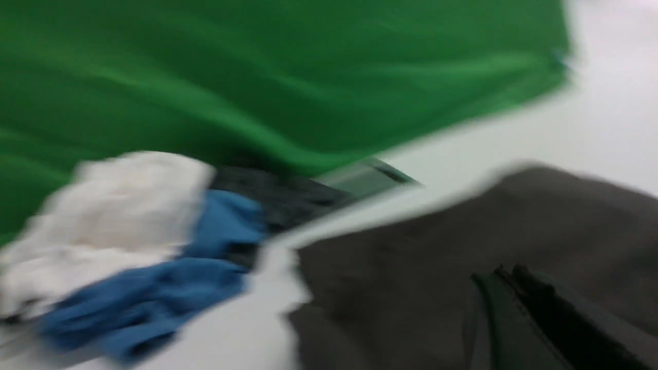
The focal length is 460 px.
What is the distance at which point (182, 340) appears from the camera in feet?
1.407

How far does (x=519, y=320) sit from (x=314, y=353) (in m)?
0.277

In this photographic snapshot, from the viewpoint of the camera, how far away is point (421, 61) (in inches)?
27.40

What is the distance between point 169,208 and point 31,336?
7.52 inches

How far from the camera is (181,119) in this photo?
0.594 meters

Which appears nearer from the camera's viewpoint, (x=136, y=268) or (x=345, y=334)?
(x=345, y=334)

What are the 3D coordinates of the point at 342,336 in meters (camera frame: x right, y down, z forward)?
(0.009, 0.112, 0.357)

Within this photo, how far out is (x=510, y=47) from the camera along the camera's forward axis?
2.447 feet

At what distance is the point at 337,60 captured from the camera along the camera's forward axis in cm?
64.7

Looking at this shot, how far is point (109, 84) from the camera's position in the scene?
0.554 metres

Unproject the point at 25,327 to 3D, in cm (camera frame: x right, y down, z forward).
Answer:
(-32.3, 14.4, 49.2)

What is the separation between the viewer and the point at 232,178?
593mm

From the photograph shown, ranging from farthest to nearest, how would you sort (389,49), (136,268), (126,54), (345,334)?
(389,49)
(126,54)
(136,268)
(345,334)

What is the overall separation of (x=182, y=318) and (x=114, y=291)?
67 millimetres

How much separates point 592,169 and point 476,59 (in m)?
0.267

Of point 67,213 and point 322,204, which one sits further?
point 322,204

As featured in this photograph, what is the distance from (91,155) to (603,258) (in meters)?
0.553

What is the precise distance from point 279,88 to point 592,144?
41.8 centimetres

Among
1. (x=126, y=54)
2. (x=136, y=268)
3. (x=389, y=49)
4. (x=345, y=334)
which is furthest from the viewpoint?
(x=389, y=49)

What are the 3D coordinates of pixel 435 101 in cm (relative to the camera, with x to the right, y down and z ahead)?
(16.3, -13.9, 72.3)

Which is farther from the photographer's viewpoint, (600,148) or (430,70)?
(430,70)

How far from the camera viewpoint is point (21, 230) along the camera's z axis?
57.2 centimetres

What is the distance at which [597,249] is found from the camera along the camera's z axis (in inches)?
13.55
